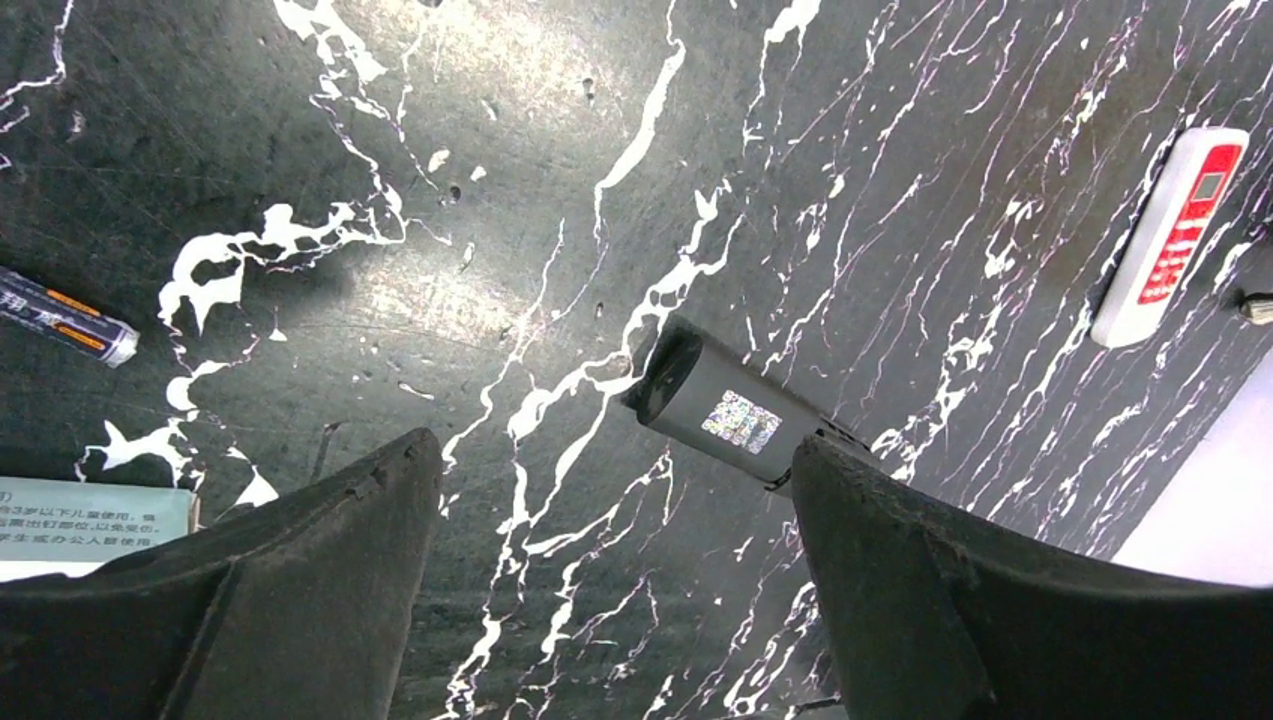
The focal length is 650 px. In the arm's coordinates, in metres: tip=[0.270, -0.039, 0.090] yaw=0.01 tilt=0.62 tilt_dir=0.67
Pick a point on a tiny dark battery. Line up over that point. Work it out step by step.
Tiny dark battery: pixel (54, 315)
Spot straight below the gripper: (500, 320)
Error right in the picture ~ -0.106 m
Error up in the picture ~ 0.027 m
Picture right, in the arm's axes = (cos(yaw), sin(yaw)) = (cos(0.01), sin(0.01)) = (1.000, 0.010)
Picture up, in the arm's axes = (-sin(yaw), cos(yaw)) = (-0.010, 1.000)
Move = error right * picture right + error up * picture up = -0.106 * (1.000, 0.010) + 0.027 * (-0.010, 1.000) = (-0.106, 0.026) m
New position = tip + move = (0.270, -0.039) + (-0.106, 0.026) = (0.164, -0.013) m
Length of the move = sqrt((-0.106)**2 + 0.026**2) = 0.109 m
Lined up before the move (within 0.02 m)? 0.109 >= 0.02, so no
